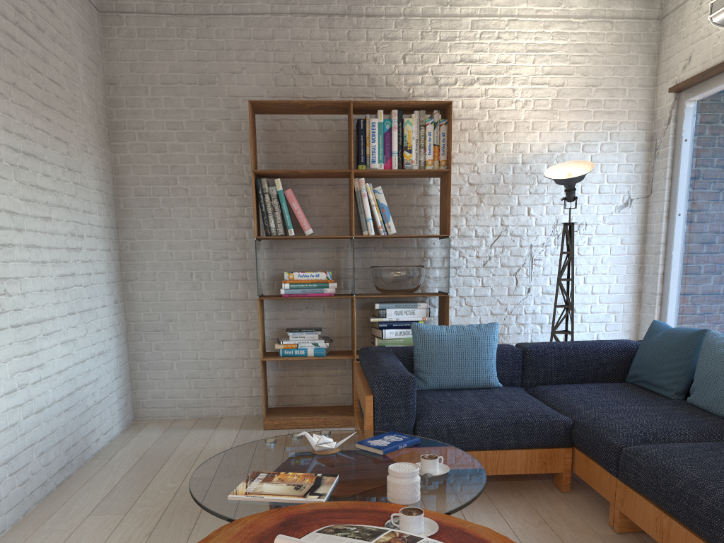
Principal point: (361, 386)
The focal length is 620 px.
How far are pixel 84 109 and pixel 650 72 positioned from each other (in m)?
3.90

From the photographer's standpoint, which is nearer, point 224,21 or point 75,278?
point 75,278

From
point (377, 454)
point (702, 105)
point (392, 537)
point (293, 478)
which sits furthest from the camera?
point (702, 105)

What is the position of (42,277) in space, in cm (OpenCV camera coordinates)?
(-165, -56, 319)

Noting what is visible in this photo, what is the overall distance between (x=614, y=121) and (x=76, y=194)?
147 inches

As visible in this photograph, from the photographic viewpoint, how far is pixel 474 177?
14.8 feet

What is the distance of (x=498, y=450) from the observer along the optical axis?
305 centimetres

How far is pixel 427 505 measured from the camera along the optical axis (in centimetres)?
194

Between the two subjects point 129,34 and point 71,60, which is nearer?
point 71,60

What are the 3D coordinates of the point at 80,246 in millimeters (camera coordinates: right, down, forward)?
(-1690, -840, 3698)

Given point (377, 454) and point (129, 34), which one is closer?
point (377, 454)

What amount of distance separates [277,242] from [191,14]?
1.60 metres

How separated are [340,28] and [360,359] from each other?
2393mm

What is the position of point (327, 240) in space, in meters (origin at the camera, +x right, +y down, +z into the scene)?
(-0.25, -1.08, 4.54)

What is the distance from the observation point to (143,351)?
4.61 m

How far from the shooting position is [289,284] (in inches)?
166

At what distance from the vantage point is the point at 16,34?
2.98 meters

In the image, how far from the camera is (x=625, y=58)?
4.43 m

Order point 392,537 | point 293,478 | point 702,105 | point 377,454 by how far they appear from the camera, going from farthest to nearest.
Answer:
point 702,105 > point 377,454 > point 293,478 > point 392,537

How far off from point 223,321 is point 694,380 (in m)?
3.13

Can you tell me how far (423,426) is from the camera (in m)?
3.00

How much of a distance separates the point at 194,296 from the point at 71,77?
1.56 metres

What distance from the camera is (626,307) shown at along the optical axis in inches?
189
